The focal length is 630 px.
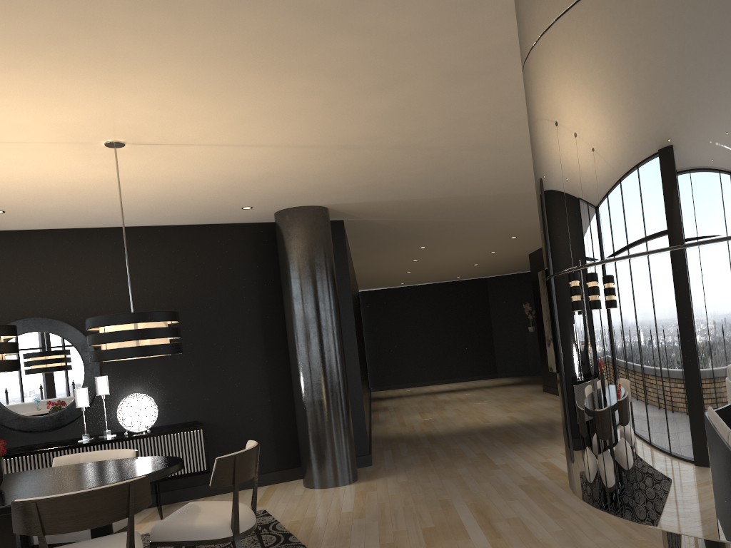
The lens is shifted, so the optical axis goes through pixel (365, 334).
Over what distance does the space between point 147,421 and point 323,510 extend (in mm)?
1761

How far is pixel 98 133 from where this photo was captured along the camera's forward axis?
3650 mm

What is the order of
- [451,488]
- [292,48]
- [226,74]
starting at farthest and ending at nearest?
[451,488] → [226,74] → [292,48]

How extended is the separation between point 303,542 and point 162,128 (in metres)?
2.88

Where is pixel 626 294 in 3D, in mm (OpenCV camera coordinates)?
(570, -88, 1377)

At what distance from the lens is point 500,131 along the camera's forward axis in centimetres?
445

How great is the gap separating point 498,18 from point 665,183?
1.90 meters

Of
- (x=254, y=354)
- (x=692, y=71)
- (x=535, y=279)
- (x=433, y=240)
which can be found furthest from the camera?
(x=535, y=279)

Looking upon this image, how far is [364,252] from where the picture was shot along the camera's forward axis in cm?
977

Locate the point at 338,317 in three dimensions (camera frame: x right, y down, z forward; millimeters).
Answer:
(-266, -164, 6262)

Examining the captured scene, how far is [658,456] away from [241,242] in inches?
223

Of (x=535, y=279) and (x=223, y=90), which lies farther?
(x=535, y=279)

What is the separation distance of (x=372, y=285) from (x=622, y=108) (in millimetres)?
14438

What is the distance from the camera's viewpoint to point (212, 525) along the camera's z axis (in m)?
3.66

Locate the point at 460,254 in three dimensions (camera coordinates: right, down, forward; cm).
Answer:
(171, -143, 1130)

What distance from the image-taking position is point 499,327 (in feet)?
55.4

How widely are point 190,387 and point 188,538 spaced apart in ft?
9.21

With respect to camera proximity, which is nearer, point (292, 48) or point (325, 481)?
point (292, 48)

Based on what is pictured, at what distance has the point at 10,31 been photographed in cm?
249

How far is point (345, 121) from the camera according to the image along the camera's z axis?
3910 mm

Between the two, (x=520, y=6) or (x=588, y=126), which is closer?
(x=588, y=126)

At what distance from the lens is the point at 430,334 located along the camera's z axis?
55.6 feet

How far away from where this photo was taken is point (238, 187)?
5158 mm
